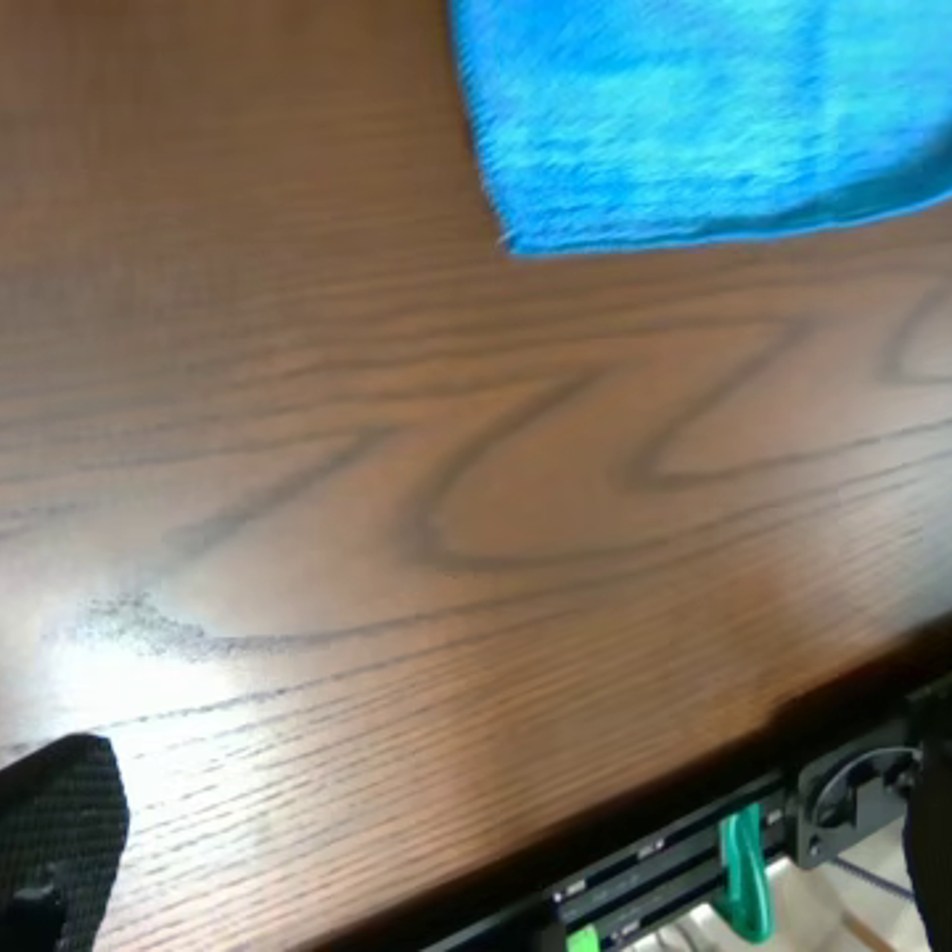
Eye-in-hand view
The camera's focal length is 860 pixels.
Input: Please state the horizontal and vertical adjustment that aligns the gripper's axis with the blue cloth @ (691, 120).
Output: 6.7 cm to the right / 5.2 cm up
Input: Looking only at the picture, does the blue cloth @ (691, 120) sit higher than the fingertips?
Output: yes
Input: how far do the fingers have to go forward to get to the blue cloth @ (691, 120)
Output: 26.4 cm
